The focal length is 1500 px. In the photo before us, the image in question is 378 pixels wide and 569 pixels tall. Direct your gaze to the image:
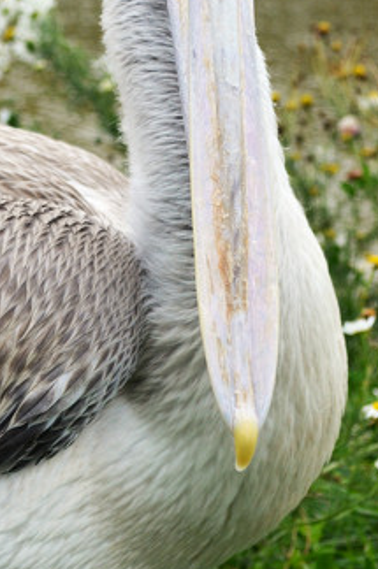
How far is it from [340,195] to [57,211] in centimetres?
308

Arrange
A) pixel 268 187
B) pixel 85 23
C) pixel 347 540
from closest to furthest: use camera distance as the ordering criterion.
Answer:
pixel 268 187 < pixel 347 540 < pixel 85 23

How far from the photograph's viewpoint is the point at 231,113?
1842mm

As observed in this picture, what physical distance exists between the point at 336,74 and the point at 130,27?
7.11 ft

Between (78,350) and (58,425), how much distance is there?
0.11 meters

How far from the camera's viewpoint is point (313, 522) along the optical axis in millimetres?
3144

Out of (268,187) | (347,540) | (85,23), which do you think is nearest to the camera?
(268,187)

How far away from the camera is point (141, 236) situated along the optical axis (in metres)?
2.17

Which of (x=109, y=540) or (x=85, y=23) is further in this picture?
(x=85, y=23)

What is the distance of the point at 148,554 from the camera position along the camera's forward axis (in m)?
2.14

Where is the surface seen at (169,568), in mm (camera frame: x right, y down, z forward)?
(-27, 402, 2199)

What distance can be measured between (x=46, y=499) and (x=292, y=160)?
2.05 meters

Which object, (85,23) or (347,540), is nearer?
(347,540)

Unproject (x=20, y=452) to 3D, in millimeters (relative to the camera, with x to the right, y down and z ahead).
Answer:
(-223, 221, 2033)

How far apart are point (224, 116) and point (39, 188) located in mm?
507

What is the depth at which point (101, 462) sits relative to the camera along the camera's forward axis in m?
2.07

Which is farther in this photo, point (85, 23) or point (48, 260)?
point (85, 23)

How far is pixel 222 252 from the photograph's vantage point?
178 cm

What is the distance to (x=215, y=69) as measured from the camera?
73.3 inches

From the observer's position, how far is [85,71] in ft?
14.1

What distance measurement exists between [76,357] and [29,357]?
2.5 inches

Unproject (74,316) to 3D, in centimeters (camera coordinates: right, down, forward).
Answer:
(-15, 4, 203)

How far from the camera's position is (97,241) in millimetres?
2114
